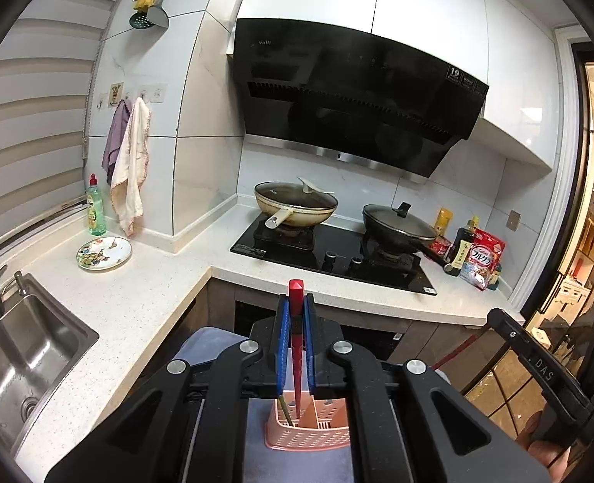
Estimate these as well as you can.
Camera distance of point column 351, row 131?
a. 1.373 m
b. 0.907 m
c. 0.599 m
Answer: b. 0.907 m
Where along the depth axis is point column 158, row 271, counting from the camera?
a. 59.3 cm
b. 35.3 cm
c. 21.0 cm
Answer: a. 59.3 cm
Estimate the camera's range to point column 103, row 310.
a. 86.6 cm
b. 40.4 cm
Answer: b. 40.4 cm
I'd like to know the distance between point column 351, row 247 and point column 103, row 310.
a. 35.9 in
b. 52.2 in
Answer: a. 35.9 in
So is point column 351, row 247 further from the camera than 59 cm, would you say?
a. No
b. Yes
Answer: b. Yes
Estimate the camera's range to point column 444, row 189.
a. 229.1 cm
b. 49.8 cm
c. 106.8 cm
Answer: c. 106.8 cm
